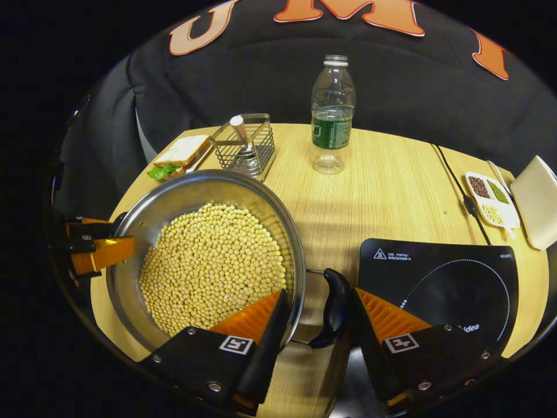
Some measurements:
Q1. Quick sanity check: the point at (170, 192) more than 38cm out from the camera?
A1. nope

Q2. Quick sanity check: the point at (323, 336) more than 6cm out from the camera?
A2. yep

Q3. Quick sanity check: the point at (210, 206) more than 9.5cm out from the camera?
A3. yep

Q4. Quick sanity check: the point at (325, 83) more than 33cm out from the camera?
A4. nope

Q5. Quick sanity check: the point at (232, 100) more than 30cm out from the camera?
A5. yep

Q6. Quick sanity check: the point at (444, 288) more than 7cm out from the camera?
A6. yep

